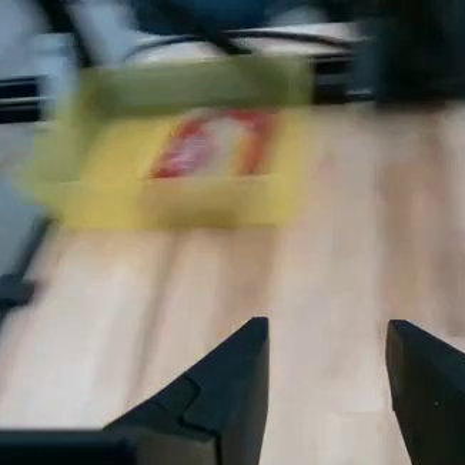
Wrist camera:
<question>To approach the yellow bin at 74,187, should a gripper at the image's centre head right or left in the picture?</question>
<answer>Left.</answer>
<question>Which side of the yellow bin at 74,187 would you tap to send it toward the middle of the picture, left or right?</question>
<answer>Left.</answer>
